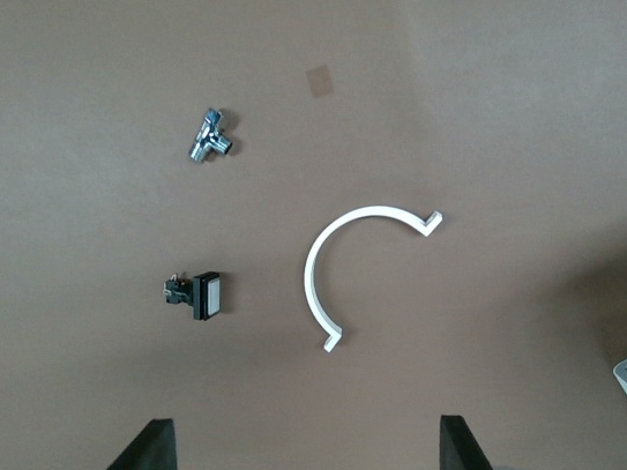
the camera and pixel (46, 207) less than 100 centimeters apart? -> yes
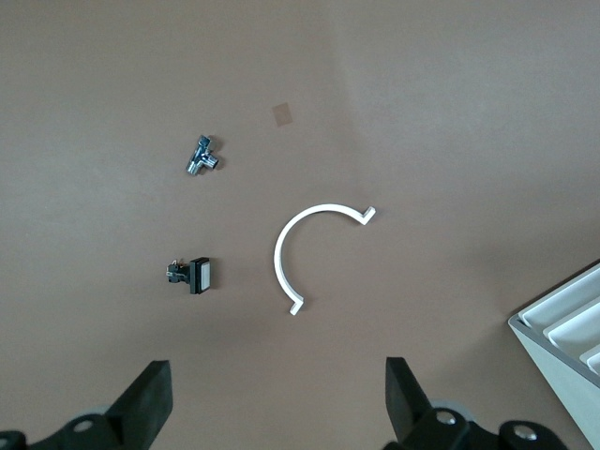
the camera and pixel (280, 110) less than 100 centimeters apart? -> yes
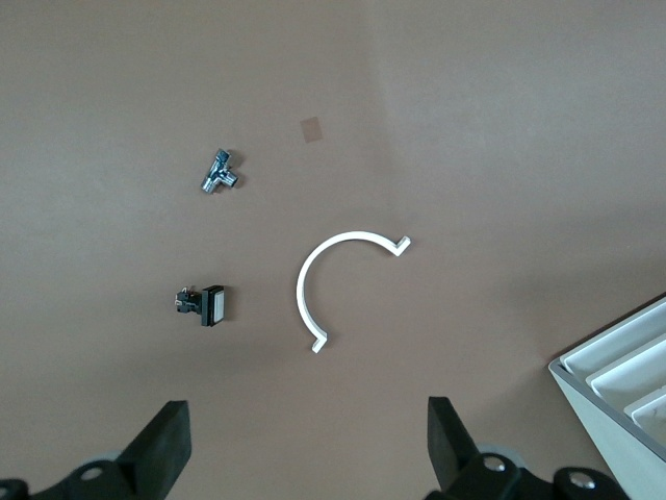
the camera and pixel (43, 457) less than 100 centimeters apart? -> yes
